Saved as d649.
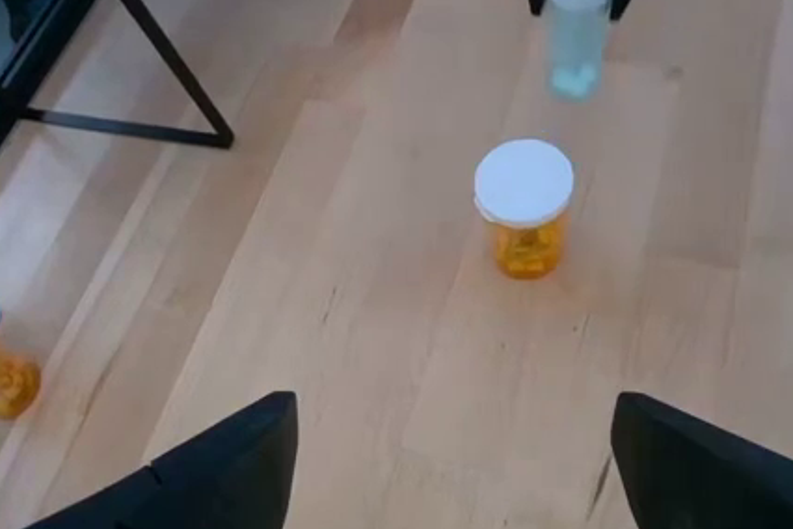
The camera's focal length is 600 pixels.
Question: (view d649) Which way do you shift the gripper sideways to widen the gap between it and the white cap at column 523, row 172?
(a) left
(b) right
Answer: a

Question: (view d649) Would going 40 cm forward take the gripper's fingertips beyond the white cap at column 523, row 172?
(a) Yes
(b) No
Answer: a

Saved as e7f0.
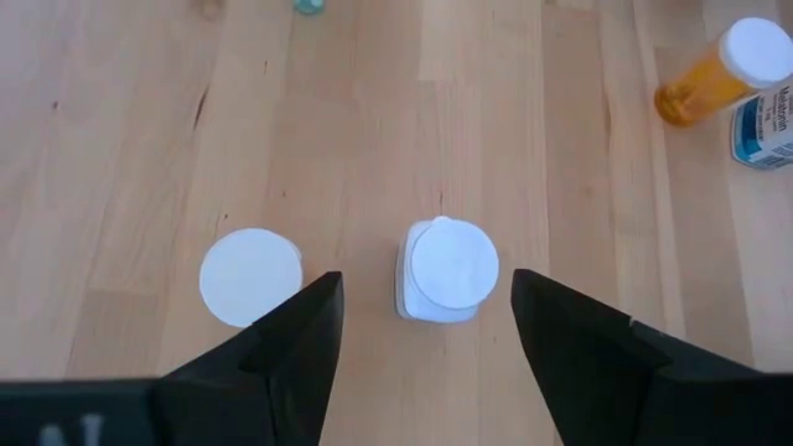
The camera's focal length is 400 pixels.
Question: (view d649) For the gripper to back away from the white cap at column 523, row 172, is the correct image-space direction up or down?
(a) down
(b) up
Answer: a

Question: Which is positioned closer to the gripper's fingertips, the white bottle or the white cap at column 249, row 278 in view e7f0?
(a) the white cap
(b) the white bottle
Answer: b

